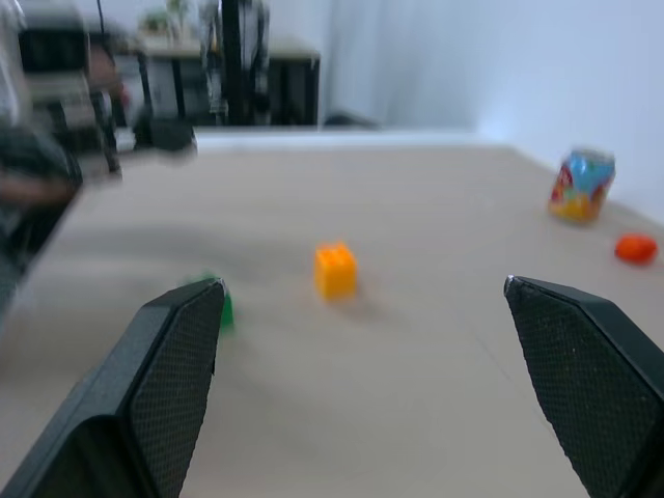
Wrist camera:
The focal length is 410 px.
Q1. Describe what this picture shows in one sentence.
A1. A blurry view between two dark gripper fingers shows a pale tabletop with a few small colourful objects on it and dark furniture in the background.

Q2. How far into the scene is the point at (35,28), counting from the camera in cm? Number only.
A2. 24.2

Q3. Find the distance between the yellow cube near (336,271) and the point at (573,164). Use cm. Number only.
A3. 36.4

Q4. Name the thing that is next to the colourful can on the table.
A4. A small red object

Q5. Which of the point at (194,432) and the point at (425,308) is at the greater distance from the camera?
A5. point at (425,308)

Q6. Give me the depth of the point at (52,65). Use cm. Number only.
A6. 25.4

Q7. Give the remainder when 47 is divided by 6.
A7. The remainder is 5

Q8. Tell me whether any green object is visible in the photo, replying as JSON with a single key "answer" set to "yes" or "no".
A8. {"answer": "yes"}

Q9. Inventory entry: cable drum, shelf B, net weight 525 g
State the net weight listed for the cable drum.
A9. The net weight listed for the cable drum is 525 g.

